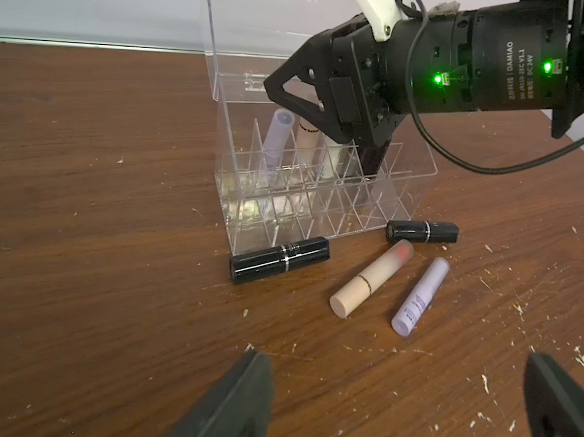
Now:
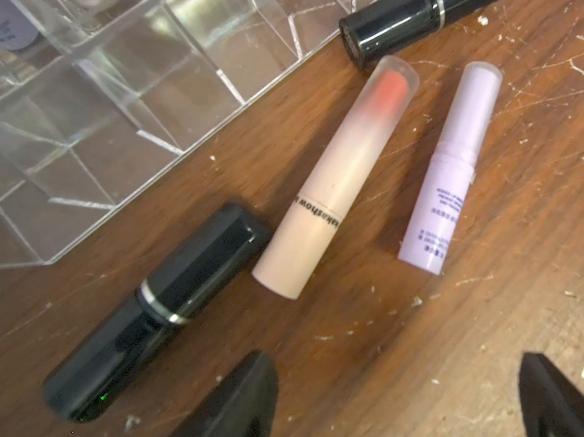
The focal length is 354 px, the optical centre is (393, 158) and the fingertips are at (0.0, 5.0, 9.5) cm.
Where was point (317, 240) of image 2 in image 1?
[362, 295]
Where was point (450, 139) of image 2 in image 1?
[424, 281]
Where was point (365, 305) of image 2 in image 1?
[370, 341]
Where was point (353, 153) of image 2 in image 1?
[383, 267]
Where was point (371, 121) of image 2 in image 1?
[393, 258]
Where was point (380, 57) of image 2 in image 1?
[400, 239]
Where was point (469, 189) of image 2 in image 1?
[426, 311]
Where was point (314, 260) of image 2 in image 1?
[356, 304]
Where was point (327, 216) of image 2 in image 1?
[369, 286]
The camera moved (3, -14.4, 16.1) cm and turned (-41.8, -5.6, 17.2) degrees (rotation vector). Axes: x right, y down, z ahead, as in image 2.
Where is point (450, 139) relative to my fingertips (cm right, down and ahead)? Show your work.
In image 1: (424, 281)
Lens distortion: small, but non-square pixels can throw off triangulation
Depth by eye ≈ 14.1 cm
Right of the camera = (x − centre x) × depth / focal length = (450 − 393) × 14.1 / 354 = 2.3 cm
Down from the camera = (y − centre y) × depth / focal length = (139 − 158) × 14.1 / 354 = -0.8 cm
Offset = (right, down, depth) − fingertips = (2.3, -0.8, 14.1) − (0.0, 5.0, 9.5) = (2.3, -5.8, 4.6) cm
Between the fingers? no
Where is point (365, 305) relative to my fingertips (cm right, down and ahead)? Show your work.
In image 1: (370, 341)
Lens distortion: small
Corrected for the turn = (370, 341) rotated by (41.8, 5.6, -17.2) degrees = (419, 64)
Disparity in y = 64 − 305 = -241 px
Pixels from centre = 64 − 158 = -94 px
Depth = (focal length × move down − pixels from centre × move ahead) / disparity = (354 × (-14.4) − (-94) × 16.1) / (-241) = (-5097.6 − (-1513.4)) / (-241) = -3584.2 / (-241) = 14.9 cm
Right of the camera ≈ -1.2 cm
Down from the camera ≈ 5.8 cm
Offset = (right, down, depth) − fingertips = (-1.2, 5.8, 14.9) − (0.0, 5.0, 9.5) = (-1.2, 0.8, 5.4) cm
Between the fingers? no
